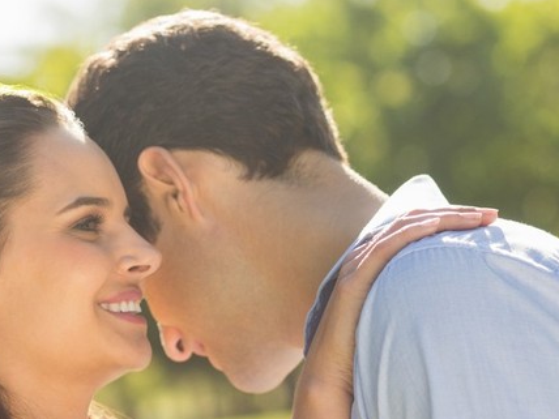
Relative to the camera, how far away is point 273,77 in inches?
134

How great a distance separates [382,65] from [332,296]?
2605 centimetres

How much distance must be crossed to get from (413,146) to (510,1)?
4.70 m

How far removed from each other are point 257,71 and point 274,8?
2841 centimetres

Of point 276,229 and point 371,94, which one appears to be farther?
point 371,94

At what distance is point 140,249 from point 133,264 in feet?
0.13

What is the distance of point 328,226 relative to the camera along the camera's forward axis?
3.23m

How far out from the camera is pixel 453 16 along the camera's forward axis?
93.9 ft

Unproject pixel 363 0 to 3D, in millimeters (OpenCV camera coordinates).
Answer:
(1732, -4327, 29520)

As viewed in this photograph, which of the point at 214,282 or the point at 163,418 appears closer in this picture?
the point at 214,282

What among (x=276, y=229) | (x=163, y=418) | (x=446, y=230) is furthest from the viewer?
(x=163, y=418)

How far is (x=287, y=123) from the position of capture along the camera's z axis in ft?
11.1

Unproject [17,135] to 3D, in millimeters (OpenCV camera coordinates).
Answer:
(-634, -181, 3382)

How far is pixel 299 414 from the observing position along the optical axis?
270 cm

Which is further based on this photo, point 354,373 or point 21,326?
point 21,326

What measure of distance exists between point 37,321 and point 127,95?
1.98 feet

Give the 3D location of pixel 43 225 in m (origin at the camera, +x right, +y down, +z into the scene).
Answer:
(-0.56, 0.04, 3.35)

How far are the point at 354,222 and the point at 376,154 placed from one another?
23.9m

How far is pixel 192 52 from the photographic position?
135 inches

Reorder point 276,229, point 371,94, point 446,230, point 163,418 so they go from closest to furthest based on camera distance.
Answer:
point 446,230, point 276,229, point 371,94, point 163,418

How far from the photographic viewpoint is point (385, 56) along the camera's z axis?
28.5 m

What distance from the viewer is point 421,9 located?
2896 centimetres

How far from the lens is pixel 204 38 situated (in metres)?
3.44
